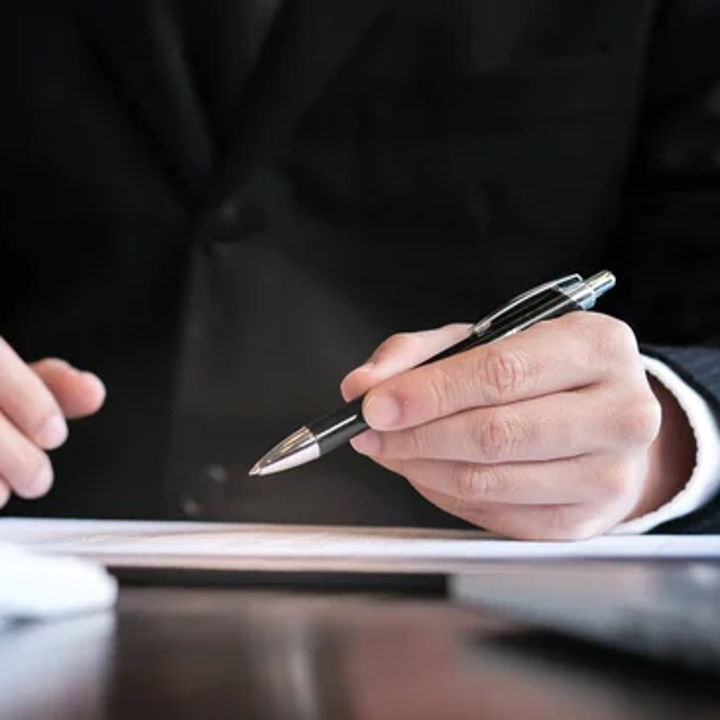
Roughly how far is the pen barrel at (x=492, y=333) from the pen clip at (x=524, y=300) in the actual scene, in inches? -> around 1.0 in
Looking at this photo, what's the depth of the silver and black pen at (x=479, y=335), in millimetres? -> around 644 mm
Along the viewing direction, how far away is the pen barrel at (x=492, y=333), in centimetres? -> around 64.6 cm
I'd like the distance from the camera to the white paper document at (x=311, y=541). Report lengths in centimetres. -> around 56.6 cm
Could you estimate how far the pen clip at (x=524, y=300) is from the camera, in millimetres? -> around 662 mm
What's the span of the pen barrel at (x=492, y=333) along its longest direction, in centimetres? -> around 9.3 cm
